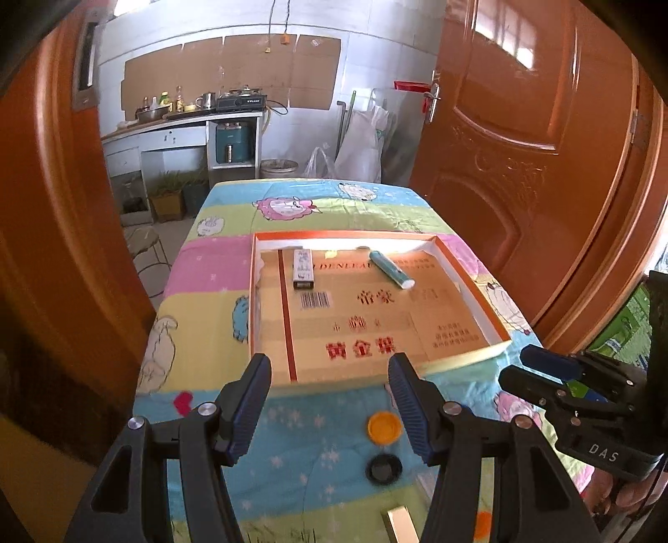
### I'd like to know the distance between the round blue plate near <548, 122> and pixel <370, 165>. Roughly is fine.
I don't see a round blue plate.

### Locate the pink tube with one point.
The camera can't see the pink tube from here.

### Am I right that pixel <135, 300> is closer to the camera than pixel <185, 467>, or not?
No.

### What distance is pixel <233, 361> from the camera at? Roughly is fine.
9 in.

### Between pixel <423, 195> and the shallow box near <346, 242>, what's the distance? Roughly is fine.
32 in.

